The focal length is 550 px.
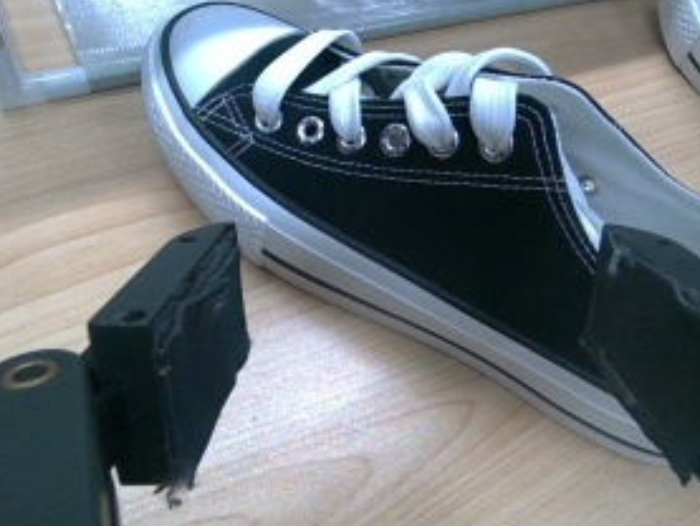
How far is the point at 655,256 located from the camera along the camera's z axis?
8.8 centimetres

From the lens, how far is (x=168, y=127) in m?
0.20

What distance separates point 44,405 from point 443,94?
0.434 feet

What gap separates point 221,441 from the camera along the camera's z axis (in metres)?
0.17

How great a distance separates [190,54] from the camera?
0.21 metres

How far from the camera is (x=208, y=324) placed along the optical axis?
0.293ft

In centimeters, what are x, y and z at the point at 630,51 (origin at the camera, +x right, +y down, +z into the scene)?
(17.0, -12.8, 32.1)

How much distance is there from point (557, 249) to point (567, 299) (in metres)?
0.01

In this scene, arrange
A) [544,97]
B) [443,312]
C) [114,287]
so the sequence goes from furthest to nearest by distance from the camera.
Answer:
[114,287] > [443,312] > [544,97]

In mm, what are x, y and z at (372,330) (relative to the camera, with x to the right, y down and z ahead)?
(8, 23, 193)

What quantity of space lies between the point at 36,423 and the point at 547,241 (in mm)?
127

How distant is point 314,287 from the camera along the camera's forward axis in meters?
0.19

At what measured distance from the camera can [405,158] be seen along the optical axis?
6.42 inches

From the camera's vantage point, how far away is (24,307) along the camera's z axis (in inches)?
7.26

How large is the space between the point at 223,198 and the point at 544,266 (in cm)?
10.6

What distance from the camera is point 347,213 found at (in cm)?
17.5

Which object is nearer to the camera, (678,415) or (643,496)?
(678,415)

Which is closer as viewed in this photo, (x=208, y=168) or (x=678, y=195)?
(x=678, y=195)

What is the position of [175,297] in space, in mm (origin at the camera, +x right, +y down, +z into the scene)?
(-25, 5, 82)

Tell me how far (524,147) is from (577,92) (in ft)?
0.07

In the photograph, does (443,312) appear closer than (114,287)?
Yes

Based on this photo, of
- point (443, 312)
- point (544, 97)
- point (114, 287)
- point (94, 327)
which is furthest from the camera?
point (114, 287)

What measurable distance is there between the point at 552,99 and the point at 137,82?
0.614 feet
